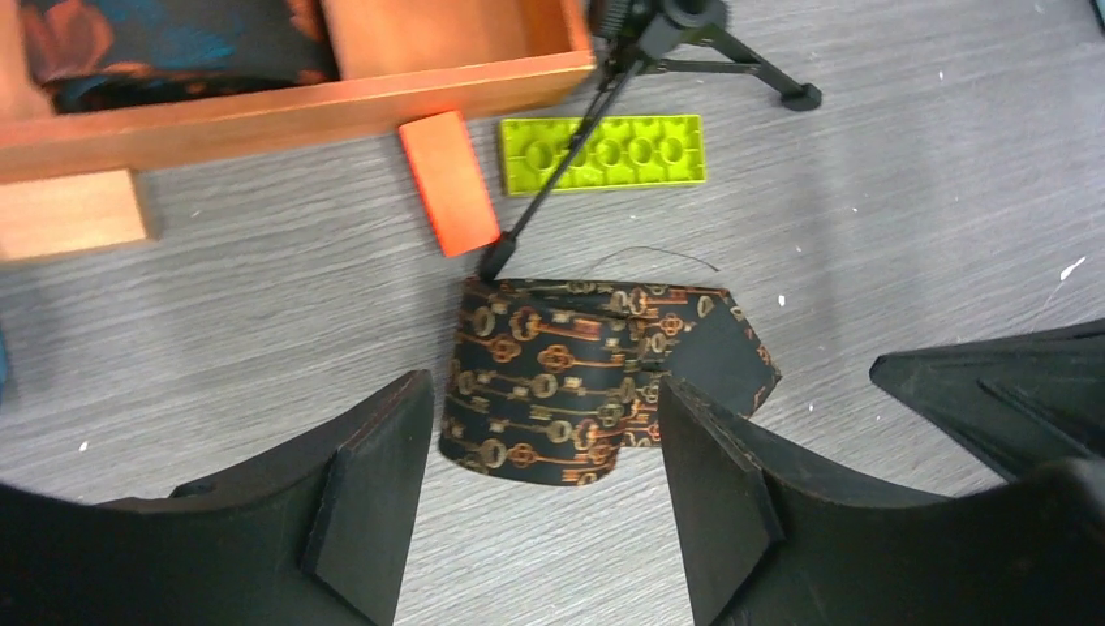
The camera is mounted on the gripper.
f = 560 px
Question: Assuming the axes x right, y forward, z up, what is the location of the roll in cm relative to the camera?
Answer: (-0.2, 20.2, -2.7)

